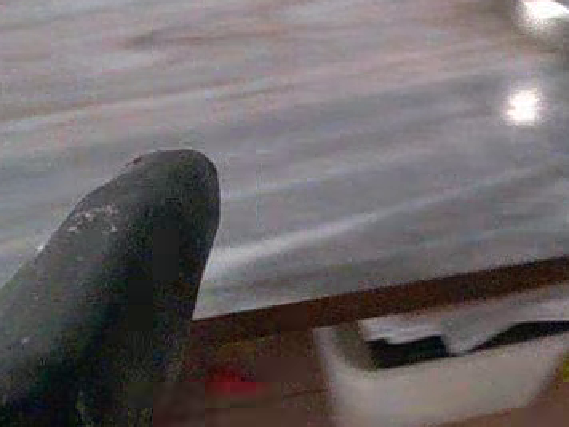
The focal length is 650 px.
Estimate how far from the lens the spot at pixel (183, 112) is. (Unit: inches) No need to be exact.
approximately 9 inches
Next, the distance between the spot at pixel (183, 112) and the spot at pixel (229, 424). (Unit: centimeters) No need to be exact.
approximately 73 centimeters
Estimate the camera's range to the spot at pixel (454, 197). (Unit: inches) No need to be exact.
approximately 8 inches
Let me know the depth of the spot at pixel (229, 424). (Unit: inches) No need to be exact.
approximately 35 inches
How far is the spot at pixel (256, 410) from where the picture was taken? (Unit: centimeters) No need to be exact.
approximately 89 centimeters
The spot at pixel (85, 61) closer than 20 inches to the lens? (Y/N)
Y
